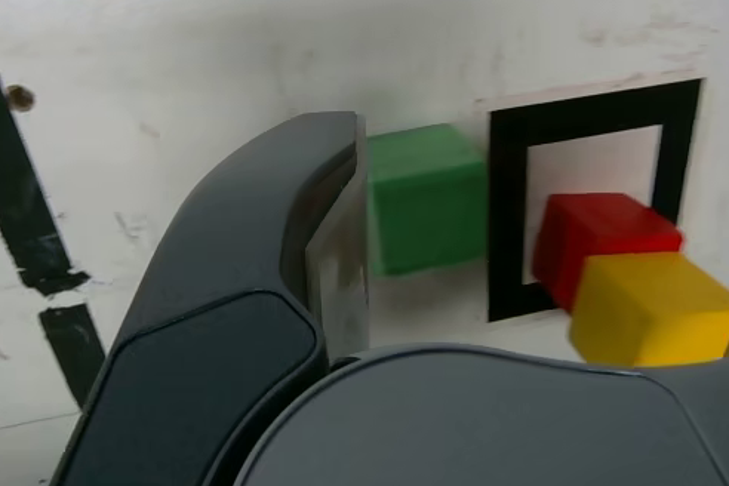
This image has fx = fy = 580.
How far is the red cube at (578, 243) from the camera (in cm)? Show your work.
Physical size ≈ 5.4 cm
Edges: (533, 268), (646, 206)
Size in pixels = √((646 - 533)² + (268 - 206)²) = 129 px
Depth = focal length × physical size / size in pixels = 580 × 5.4 / 129 = 24.3 cm
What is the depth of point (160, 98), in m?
0.206
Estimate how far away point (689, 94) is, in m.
0.245
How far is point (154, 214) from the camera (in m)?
0.223
